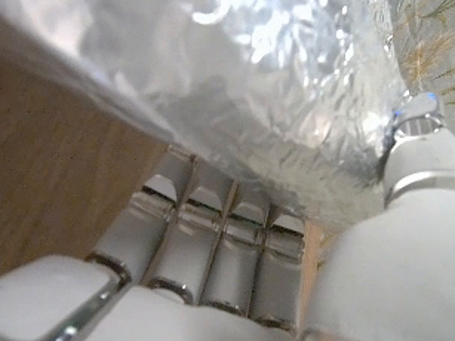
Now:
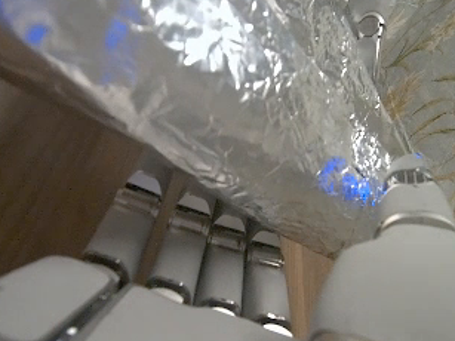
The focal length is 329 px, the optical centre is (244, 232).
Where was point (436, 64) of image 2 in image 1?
out of view
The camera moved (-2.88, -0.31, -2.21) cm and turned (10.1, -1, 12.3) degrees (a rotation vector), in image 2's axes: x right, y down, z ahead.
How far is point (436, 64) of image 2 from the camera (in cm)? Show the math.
Match in image 1: out of view, so can't triangulate
Depth by eye ≈ 60.6 cm
